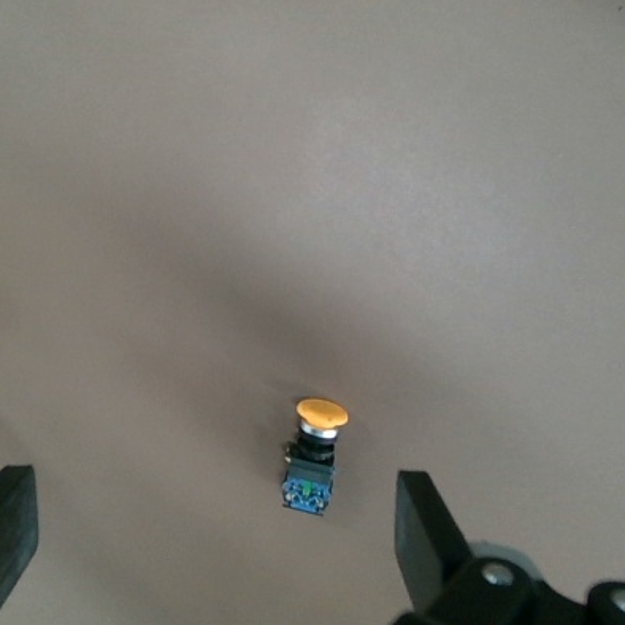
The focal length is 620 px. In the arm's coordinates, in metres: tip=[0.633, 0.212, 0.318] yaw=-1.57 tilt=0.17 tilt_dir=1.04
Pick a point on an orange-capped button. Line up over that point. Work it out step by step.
Orange-capped button: pixel (314, 456)
Spot straight below the gripper: (306, 327)
Gap right in the image ≈ 0.007 m
Gap up in the image ≈ -0.093 m
Image right, in the arm's axes = (cos(yaw), sin(yaw)) = (cos(-1.57), sin(-1.57)) = (0.001, -1.000)
Image up, in the arm's axes = (-sin(yaw), cos(yaw)) = (1.000, 0.001)
Move = gap right × image right + gap up × image up = 0.007 × (0.001, -1.000) + (-0.093) × (1.000, 0.001) = (-0.093, -0.007) m
Target = tip + move = (0.633, 0.212) + (-0.093, -0.007) = (0.540, 0.205) m
Length of the move = √((-0.093)² + (-0.007)²) = 0.093 m
Lined up before moving (within 0.02 m)? 0.093 ≥ 0.02, so no
